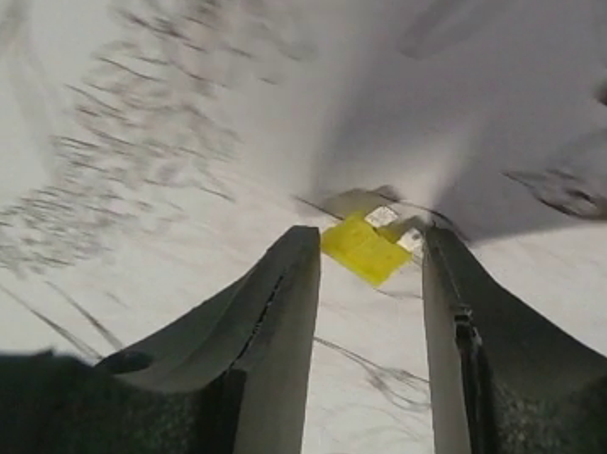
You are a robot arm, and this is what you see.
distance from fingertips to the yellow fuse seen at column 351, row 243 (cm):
0.5
